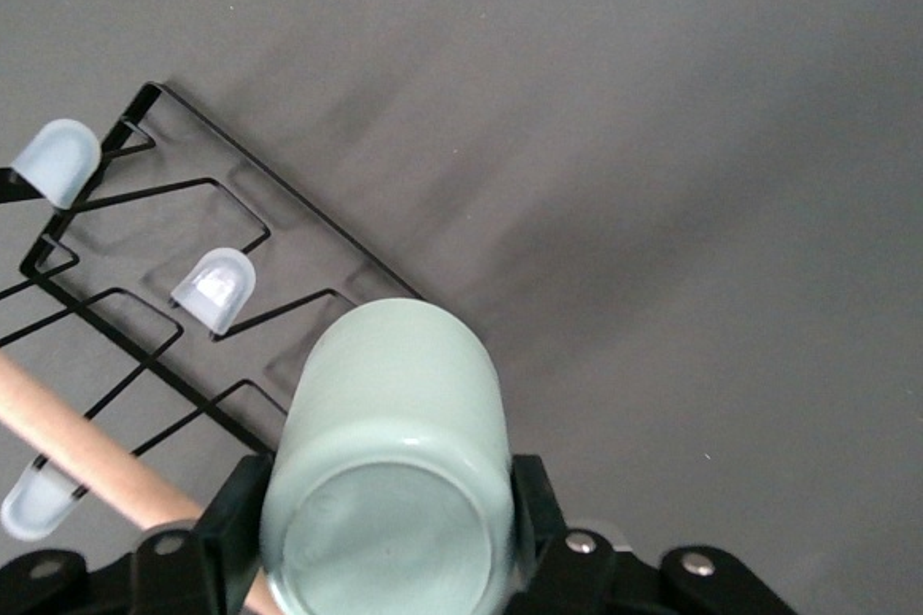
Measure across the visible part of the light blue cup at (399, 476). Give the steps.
Real size ≈ 5.1 cm
Opposite edges: (272, 476), (509, 476)
Apparent size = 509 - 272 = 237 px
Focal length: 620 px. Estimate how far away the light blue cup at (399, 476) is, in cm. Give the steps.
Depth = focal length × real size / apparent size = 620 × 5.1 / 237 = 13.3 cm
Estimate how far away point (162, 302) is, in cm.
34.6
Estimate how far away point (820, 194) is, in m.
0.335
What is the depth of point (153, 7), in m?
0.317
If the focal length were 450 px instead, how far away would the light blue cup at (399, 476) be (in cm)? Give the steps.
Depth = focal length × real size / apparent size = 450 × 5.1 / 237 = 9.7 cm
